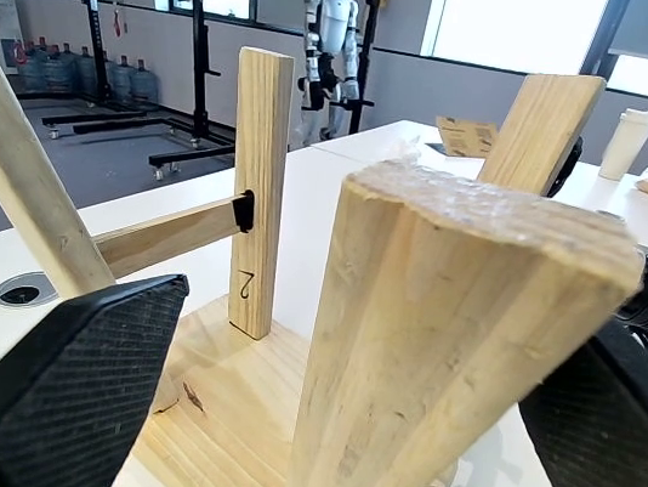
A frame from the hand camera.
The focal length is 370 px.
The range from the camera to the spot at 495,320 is 5.1 centimeters.
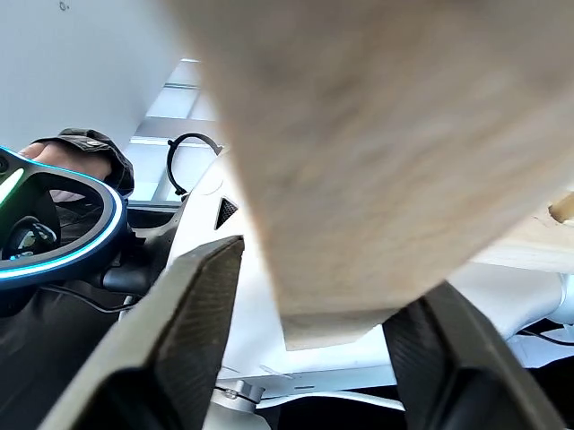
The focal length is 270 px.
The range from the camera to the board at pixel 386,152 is 4.0 centimeters.
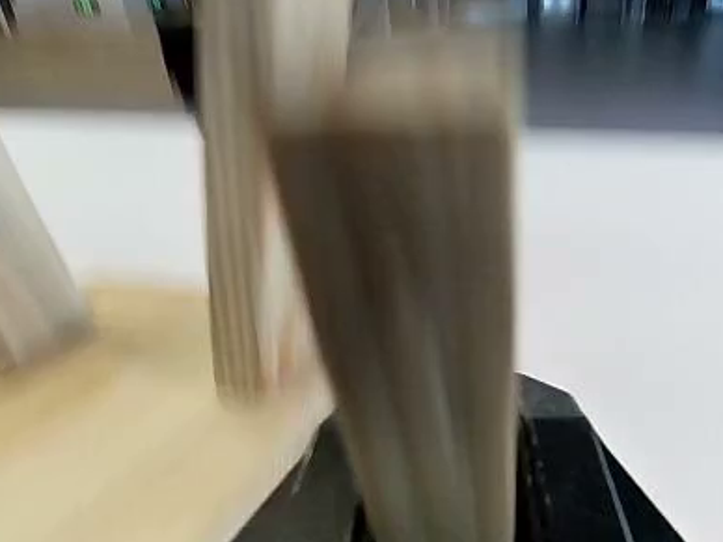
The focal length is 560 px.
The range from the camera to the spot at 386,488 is 5.5 centimeters.
